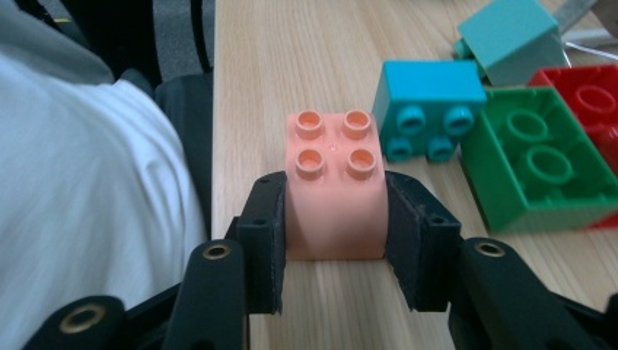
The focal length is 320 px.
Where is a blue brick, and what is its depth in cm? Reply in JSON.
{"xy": [429, 102], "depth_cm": 10.1}
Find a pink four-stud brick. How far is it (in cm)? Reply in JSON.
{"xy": [335, 181], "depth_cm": 8.4}
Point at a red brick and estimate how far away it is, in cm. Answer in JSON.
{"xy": [593, 95], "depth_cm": 11.7}
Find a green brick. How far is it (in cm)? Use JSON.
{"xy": [541, 166], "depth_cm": 10.2}
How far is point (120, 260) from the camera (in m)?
0.122
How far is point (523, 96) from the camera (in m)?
0.114
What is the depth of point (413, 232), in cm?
7.0
